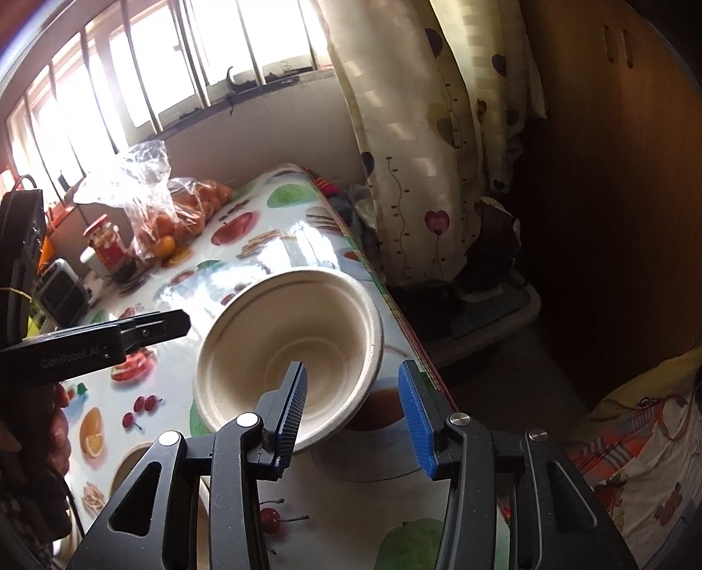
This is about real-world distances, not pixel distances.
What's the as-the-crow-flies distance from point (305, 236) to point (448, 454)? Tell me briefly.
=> About 290 mm apart.
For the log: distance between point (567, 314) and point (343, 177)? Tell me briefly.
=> I get 785 mm.
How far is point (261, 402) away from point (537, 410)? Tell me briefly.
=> Just about 905 mm.
